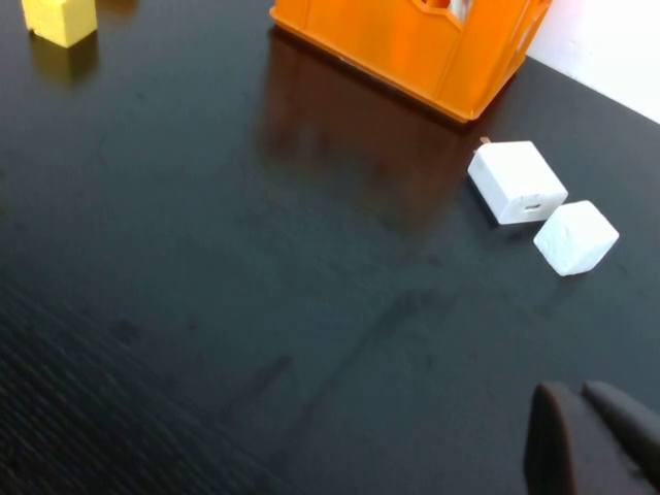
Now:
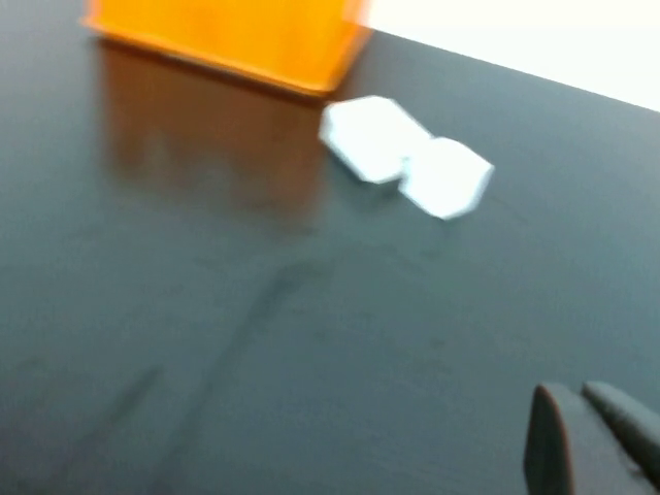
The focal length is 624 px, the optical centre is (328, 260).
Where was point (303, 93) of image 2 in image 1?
[450, 117]
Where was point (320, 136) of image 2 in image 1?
[460, 164]
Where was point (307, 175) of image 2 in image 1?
[441, 203]
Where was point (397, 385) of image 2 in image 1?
[490, 426]
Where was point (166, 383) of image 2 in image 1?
[293, 374]
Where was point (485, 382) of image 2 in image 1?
hidden
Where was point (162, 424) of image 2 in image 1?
[286, 410]
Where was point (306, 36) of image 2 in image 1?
[469, 68]
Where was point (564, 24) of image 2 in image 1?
out of view
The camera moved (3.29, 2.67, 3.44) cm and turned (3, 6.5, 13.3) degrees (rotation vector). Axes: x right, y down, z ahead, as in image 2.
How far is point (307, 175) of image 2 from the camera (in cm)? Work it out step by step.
In image 1: (441, 203)
Lens distortion: small
Without the rotation = (441, 203) rotated by (-3, -6.5, -13.3) degrees = (357, 220)
Shift in x = 357 - 307 = 50 px
Pixels from centre = 357 - 328 = 29 px
Depth = (focal length * move right - pixels from centre * move ahead) / shift = (624 * 3.29 - 29 * 3.44) / 50 = (2052.96 - 99.76) / 50 = 1953.2 / 50 = 39.1 cm
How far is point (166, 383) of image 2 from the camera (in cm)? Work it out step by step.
In image 1: (293, 374)
Lens distortion: small
Without the rotation = (293, 374) rotated by (-3, -6.5, -13.3) degrees = (253, 423)
Shift in x = 253 - 166 = 87 px
Pixels from centre = 253 - 328 = -75 px
Depth = (focal length * move right - pixels from centre * move ahead) / shift = (624 * 3.29 - (-75) * 3.44) / 87 = (2052.96 - (-258)) / 87 = 2310.96 / 87 = 26.6 cm
